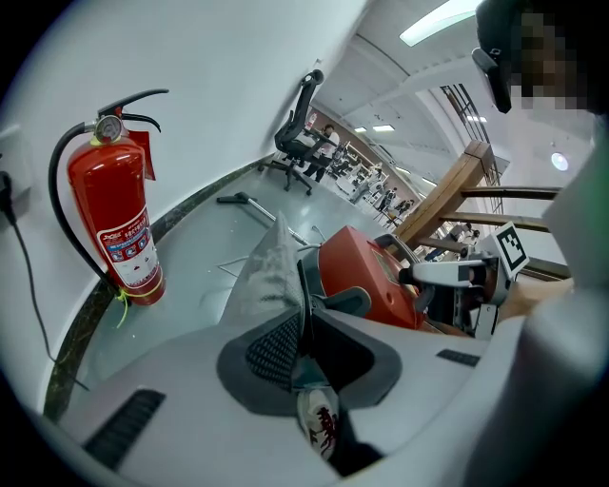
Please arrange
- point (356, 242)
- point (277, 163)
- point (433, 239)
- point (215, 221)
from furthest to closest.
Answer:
1. point (277, 163)
2. point (433, 239)
3. point (215, 221)
4. point (356, 242)

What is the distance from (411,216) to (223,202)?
121.2 centimetres

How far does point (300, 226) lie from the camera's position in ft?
3.433

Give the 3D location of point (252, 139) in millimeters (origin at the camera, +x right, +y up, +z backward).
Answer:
(-378, 745, -893)

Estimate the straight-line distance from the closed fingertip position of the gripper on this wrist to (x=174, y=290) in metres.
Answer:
0.480

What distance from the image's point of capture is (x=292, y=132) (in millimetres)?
1106

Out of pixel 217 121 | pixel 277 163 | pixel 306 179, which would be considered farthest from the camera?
pixel 306 179

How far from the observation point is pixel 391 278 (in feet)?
0.575

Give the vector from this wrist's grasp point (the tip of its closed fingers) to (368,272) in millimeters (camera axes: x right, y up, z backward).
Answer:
(61, 19, -34)

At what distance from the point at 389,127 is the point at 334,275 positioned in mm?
5067

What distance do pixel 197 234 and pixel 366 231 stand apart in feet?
6.866

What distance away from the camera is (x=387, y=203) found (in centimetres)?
479.6

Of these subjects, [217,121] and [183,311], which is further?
[217,121]

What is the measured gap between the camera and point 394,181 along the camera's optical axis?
5.062 meters

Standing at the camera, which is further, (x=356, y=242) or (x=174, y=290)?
(x=174, y=290)

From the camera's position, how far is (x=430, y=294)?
0.468ft

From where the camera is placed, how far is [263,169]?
144.4 cm

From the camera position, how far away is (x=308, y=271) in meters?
0.214

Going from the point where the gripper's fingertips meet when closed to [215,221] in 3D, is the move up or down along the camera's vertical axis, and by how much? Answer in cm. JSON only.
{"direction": "up", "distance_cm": 14.6}

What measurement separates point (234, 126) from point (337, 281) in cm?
81.5

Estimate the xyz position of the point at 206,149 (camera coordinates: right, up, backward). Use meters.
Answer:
(-0.398, 0.369, -0.457)

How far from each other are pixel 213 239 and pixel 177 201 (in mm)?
214

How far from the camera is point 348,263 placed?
0.543ft

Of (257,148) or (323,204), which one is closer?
(257,148)

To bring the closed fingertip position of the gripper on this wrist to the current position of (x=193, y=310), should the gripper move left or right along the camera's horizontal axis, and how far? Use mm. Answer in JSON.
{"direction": "left", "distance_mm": 338}

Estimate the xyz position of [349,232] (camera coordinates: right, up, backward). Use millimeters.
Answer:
(65, 11, -199)

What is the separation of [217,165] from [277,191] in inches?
26.64
